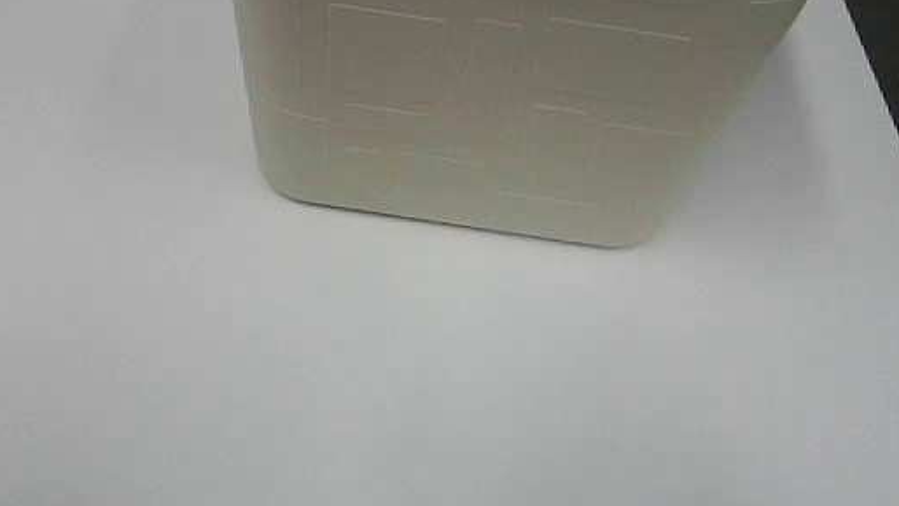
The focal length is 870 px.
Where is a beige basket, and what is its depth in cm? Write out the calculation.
Pixel: (520, 97)
Opposite edges: (250, 104), (733, 104)
Span in pixels = 733 - 250 = 483 px
Physical span ~ 21.1 cm
Depth = focal length * physical span / span in pixels = 870 * 21.1 / 483 = 38.0 cm
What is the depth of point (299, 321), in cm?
42.4
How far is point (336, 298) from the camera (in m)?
0.433
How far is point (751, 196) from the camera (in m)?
0.494
